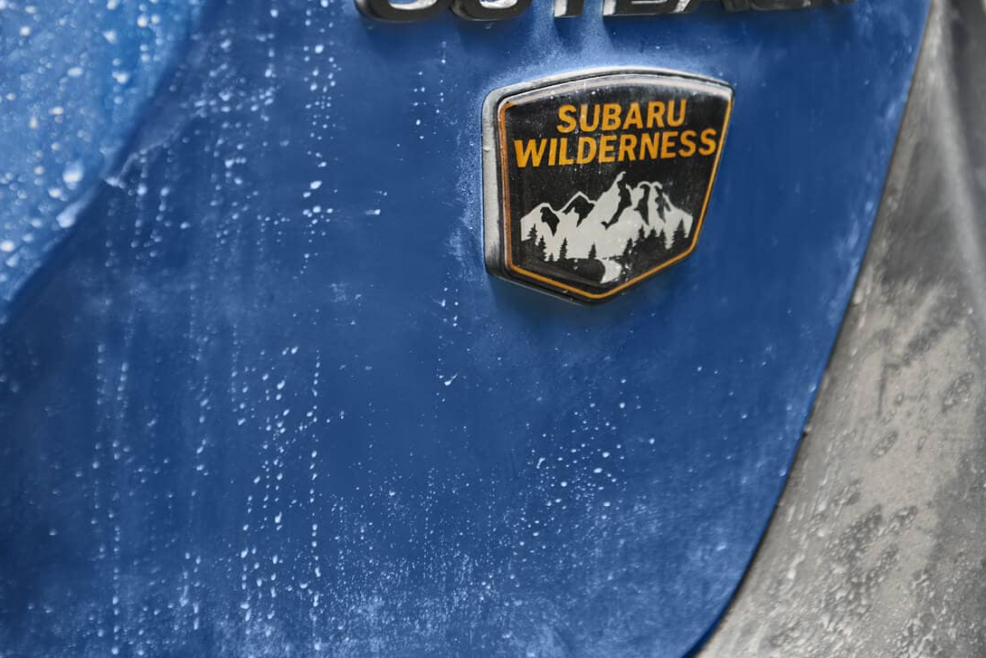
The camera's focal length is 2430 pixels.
Measured across, the subaru wilderness badge at (x=598, y=176) comes to 7.0 centimetres.
From where the picture was taken, the subaru wilderness badge at (x=598, y=176) is about 75.4 centimetres away.
